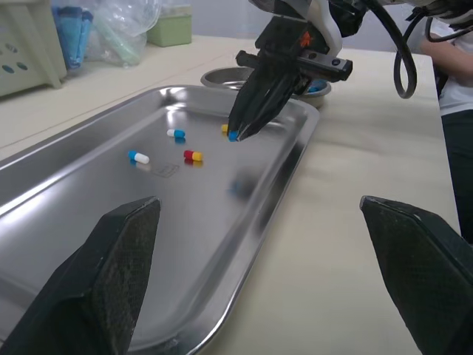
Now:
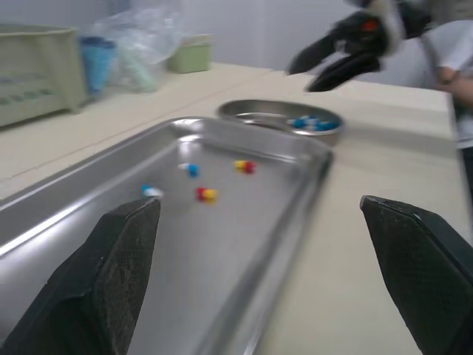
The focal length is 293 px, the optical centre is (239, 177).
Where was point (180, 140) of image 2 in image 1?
[165, 109]
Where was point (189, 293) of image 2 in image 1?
[177, 245]
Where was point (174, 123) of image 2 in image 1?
[158, 91]
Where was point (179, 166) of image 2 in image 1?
[167, 133]
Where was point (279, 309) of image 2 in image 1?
[264, 255]
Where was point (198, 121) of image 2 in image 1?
[182, 90]
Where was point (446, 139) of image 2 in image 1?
[429, 99]
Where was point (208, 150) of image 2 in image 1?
[193, 117]
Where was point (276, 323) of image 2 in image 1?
[261, 267]
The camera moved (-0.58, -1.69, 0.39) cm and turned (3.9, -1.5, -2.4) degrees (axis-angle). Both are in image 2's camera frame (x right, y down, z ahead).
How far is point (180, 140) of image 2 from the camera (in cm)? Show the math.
Same point in image 1: (165, 109)
Lens distortion: small
Without the rotation = (165, 109) rotated by (-3.9, 1.5, 2.4) degrees = (176, 127)
Disparity in y = 127 - 140 = -13 px
Pixels from centre = 127 - 177 = -50 px
Depth = (focal length × move down - pixels from centre × move ahead) / disparity = (293 × (-1.69) - (-50) × 0.39) / (-13) = (-495.17 - (-19.5)) / (-13) = -475.67 / (-13) = 36.6 cm
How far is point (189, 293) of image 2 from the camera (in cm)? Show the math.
Same point in image 1: (177, 245)
Lens distortion: small
Without the rotation = (177, 245) rotated by (-3.9, 1.5, 2.4) degrees = (181, 263)
Disparity in y = 263 - 293 = -30 px
Pixels from centre = 263 - 177 = 86 px
Depth = (focal length × move down - pixels from centre × move ahead) / disparity = (293 × (-1.69) - 86 × 0.39) / (-30) = (-495.17 - 33.54) / (-30) = -528.71 / (-30) = 17.6 cm
